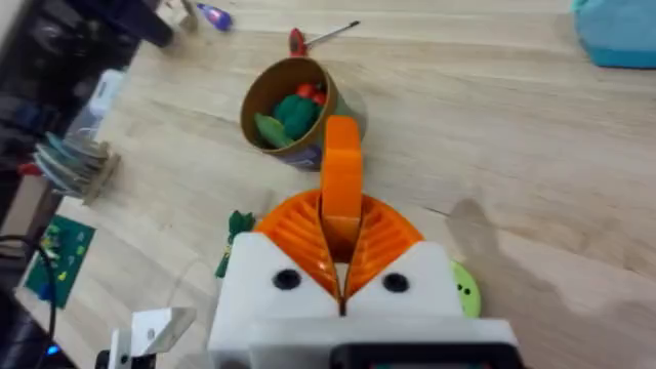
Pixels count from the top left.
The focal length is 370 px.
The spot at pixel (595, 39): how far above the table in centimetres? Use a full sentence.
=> Measured up from the table, the spot at pixel (595, 39) is at 3.1 centimetres.
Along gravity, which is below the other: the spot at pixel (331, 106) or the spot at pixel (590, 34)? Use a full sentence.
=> The one that's lower is the spot at pixel (590, 34).
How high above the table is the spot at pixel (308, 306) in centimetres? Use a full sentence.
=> Relative to the table, the height of the spot at pixel (308, 306) is 36.1 centimetres.
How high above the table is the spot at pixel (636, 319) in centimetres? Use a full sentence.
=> Measured up from the table, the spot at pixel (636, 319) is at 0.0 centimetres.
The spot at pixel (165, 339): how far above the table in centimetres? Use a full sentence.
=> The spot at pixel (165, 339) is 17.1 centimetres above the table.
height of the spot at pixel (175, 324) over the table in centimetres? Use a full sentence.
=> Relative to the table, the height of the spot at pixel (175, 324) is 17.1 centimetres.
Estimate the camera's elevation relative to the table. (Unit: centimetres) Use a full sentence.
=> The camera is 44.4 centimetres above the table.
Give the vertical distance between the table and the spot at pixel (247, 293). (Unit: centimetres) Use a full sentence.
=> Relative to the table, the height of the spot at pixel (247, 293) is 36.3 centimetres.
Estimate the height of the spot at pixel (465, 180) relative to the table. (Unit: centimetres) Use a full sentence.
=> Relative to the table, the height of the spot at pixel (465, 180) is 0.0 centimetres.
